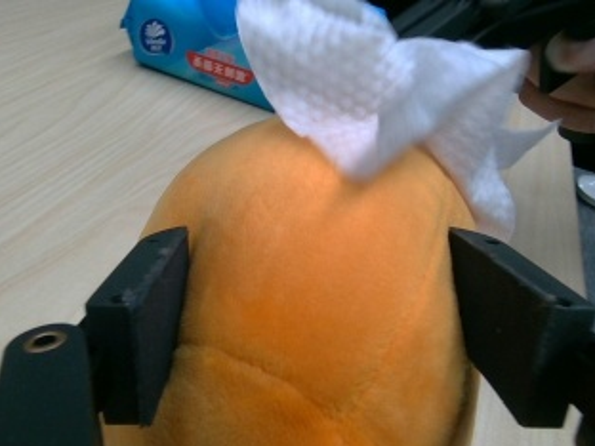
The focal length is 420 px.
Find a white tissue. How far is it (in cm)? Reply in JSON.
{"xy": [370, 92], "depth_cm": 10.6}
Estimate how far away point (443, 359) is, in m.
0.081
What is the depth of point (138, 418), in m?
0.068
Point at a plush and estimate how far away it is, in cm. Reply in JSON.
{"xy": [323, 370], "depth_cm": 7.6}
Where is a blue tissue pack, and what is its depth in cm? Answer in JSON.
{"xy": [184, 31], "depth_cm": 32.2}
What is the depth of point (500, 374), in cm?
7.7
